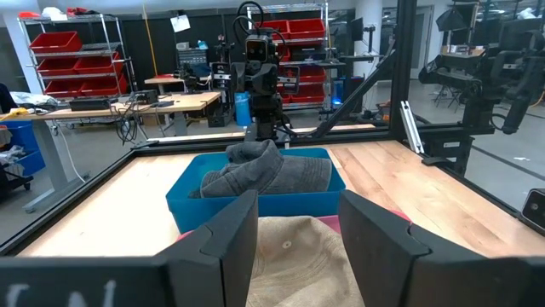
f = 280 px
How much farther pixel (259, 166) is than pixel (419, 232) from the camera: 0.343 m.
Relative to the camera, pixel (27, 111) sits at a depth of 1.924 m.
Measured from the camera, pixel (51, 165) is 2.355 m away.
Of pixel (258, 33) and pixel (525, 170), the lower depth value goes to pixel (258, 33).
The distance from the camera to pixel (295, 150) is 0.591 m.
